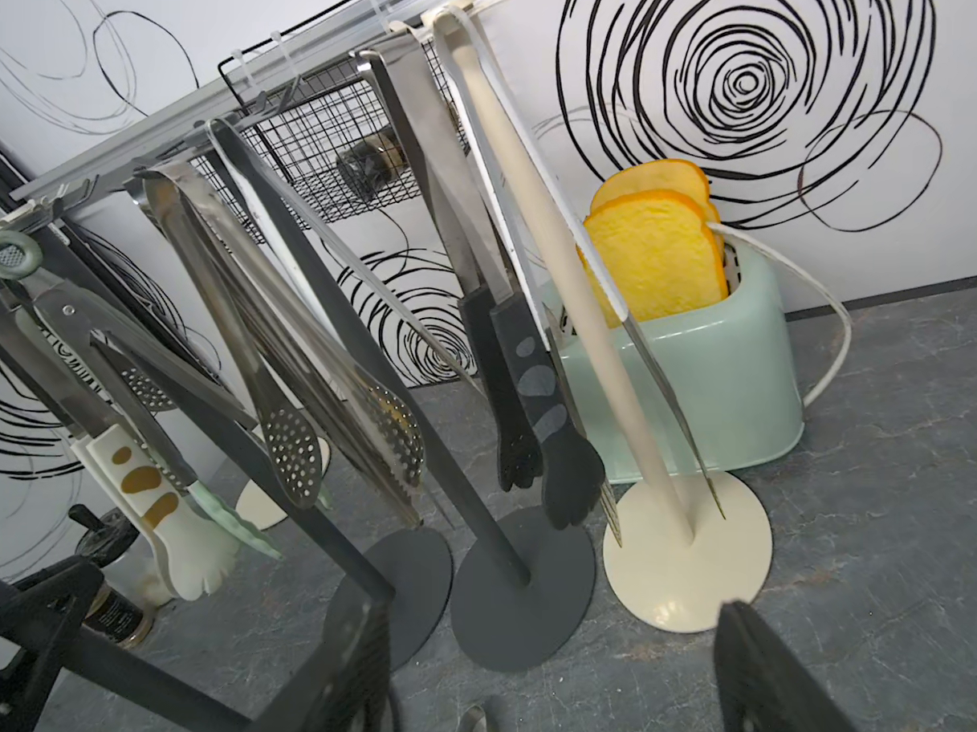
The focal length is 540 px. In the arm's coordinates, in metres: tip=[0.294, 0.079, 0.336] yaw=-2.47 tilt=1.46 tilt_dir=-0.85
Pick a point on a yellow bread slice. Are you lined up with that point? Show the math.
Yellow bread slice: at (666, 174)
Where the gripper would land if lowered straight down: below the image
Error right in the image ≈ 0.061 m
Error up in the image ≈ 0.361 m
Image right, in the arm's axes = (cos(yaw), sin(yaw)) = (cos(-2.47), sin(-2.47)) = (-0.783, -0.622)
Image up, in the arm's axes = (-sin(yaw), cos(yaw)) = (0.622, -0.783)
Move = error right * image right + error up * image up = 0.061 * (-0.783, -0.622) + 0.361 * (0.622, -0.783) = (0.177, -0.321) m
New position = tip + move = (0.294, 0.079) + (0.177, -0.321) = (0.471, -0.242) m
Distance to move = sqrt(0.177^2 + (-0.321)^2) = 0.367 m
Lined up (within 0.02 m)? 0.367 >= 0.02, so no
